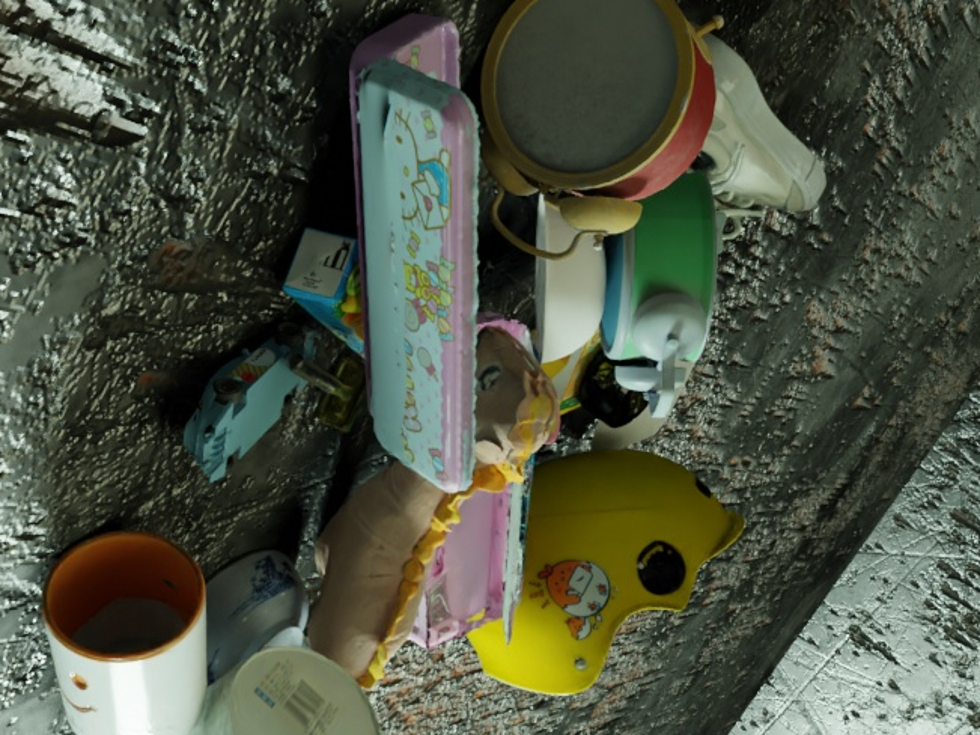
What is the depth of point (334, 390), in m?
0.758
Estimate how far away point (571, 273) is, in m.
0.854
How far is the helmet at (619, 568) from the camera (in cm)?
108.4
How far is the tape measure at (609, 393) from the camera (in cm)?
102.1
